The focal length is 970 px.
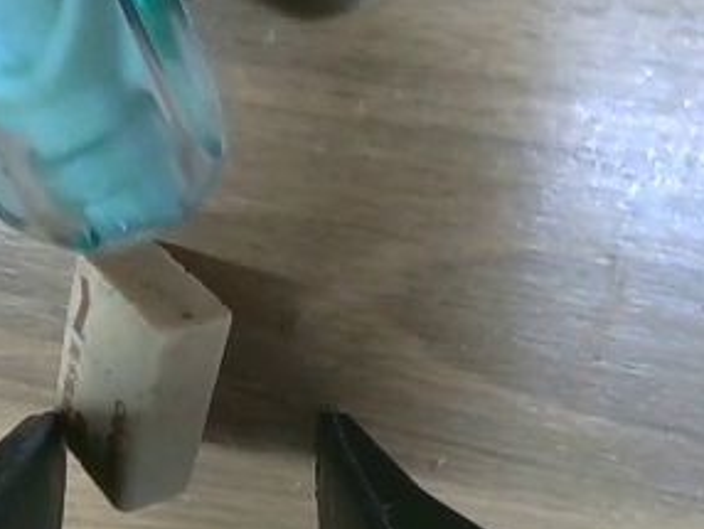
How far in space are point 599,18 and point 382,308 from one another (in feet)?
0.157

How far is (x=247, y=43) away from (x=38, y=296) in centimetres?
5.2

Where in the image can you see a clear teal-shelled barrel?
(13, 38)

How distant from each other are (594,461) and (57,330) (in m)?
0.084

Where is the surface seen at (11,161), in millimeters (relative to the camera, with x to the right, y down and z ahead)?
(-26, -8, 71)

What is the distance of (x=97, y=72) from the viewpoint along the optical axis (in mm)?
68

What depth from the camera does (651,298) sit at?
5.40 inches

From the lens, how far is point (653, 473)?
0.494ft

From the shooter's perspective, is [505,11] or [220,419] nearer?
[505,11]

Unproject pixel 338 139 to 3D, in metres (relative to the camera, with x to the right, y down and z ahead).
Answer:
(-0.002, -0.016, 0.129)

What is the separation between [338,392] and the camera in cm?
14.8

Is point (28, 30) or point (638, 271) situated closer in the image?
point (28, 30)

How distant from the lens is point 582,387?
0.473ft

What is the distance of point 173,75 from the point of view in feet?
0.231

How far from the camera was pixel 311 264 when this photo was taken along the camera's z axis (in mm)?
138

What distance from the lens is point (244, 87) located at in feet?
0.415

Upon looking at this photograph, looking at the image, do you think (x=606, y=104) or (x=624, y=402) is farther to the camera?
(x=624, y=402)

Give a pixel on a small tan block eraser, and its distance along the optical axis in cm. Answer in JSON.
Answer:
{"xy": [144, 355], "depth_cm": 12.4}

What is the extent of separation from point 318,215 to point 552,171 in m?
0.031
